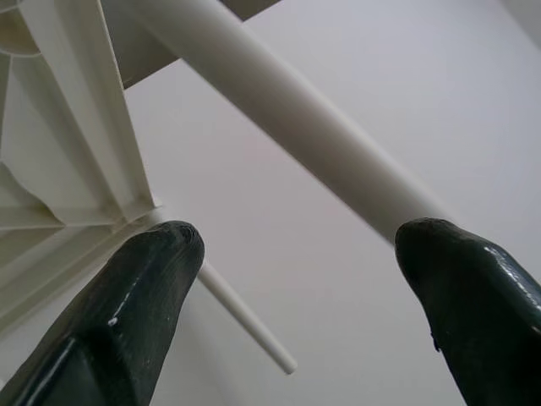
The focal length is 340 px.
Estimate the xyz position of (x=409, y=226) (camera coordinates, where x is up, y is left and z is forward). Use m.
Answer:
(-0.009, -0.039, 0.096)

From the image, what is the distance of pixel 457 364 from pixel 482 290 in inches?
0.80

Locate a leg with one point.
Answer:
(287, 117)

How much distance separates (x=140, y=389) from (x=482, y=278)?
69 mm

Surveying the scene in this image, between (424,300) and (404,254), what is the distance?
0.048ft

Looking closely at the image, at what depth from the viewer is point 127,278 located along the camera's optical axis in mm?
64

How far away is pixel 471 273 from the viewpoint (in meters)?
0.07

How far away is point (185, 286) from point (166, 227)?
1.6cm

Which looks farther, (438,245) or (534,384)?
(438,245)

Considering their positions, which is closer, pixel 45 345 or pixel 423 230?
pixel 45 345

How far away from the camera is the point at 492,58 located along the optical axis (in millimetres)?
855

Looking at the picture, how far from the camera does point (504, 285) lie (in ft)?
0.20

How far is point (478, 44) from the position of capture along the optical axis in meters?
0.85

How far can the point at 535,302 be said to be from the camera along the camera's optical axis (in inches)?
2.29

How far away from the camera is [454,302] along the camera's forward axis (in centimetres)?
7.4

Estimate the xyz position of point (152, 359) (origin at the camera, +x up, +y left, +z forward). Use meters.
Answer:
(-0.033, 0.024, 0.068)

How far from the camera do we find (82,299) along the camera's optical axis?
60 millimetres
